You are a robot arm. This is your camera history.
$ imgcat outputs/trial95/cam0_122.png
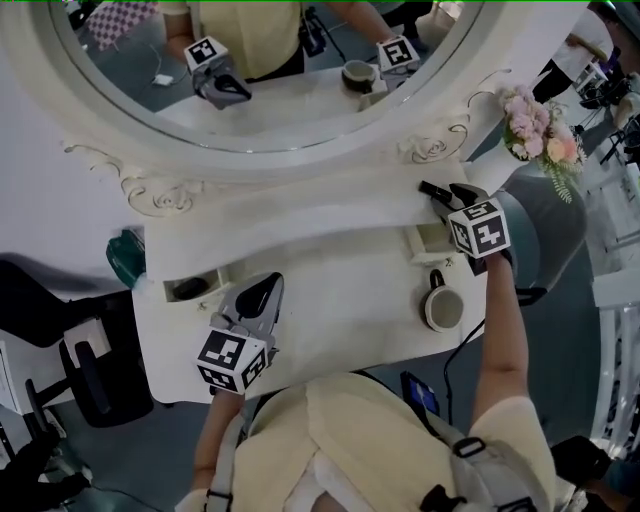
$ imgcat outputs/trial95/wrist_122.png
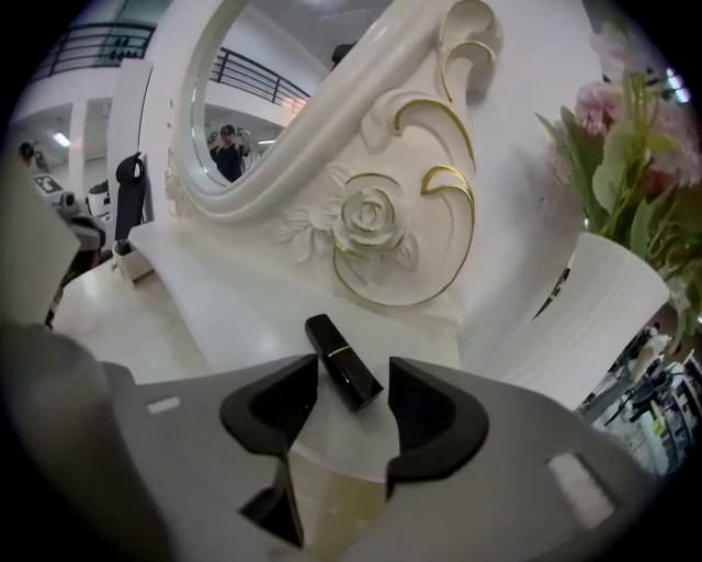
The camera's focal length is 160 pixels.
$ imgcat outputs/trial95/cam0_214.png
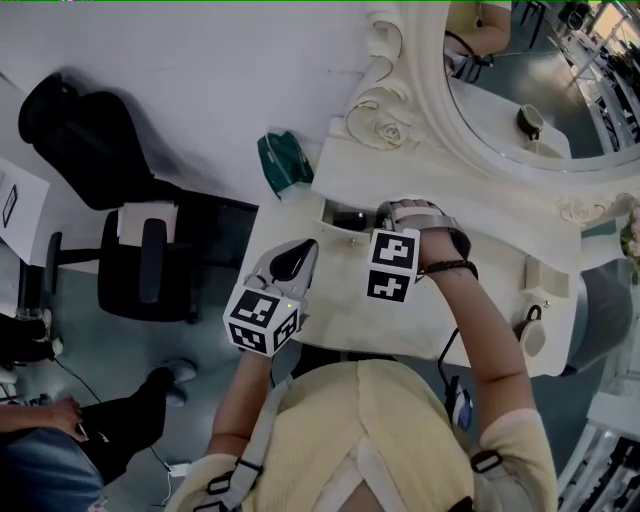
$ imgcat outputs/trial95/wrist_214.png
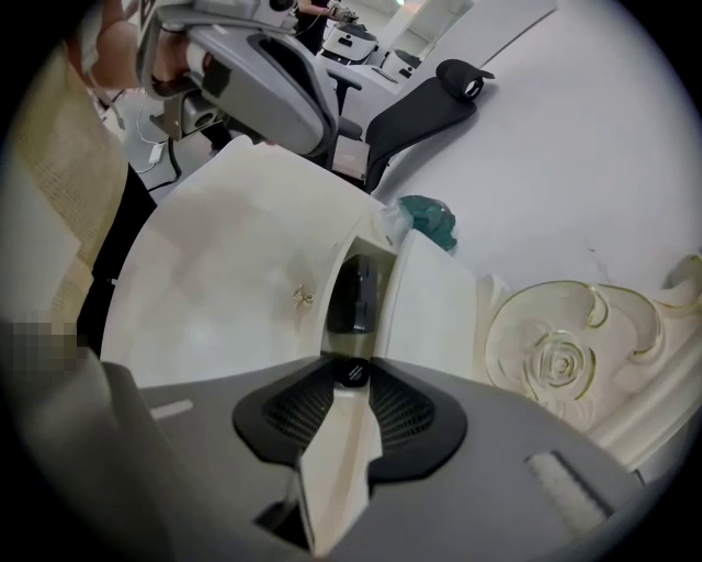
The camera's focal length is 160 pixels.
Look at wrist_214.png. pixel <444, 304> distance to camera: 159 mm
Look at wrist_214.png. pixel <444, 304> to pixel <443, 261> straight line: 51 mm
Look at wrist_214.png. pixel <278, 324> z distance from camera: 168 mm
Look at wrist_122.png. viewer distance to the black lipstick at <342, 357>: 115 mm
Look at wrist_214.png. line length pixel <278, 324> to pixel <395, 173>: 910 mm
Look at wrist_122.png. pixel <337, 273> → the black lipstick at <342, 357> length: 84 mm
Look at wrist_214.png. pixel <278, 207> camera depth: 201 mm
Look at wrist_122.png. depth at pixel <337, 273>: 170 mm
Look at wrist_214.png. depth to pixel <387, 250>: 166 mm
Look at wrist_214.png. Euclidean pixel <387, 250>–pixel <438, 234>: 145 mm
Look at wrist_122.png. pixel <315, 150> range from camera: 121 mm
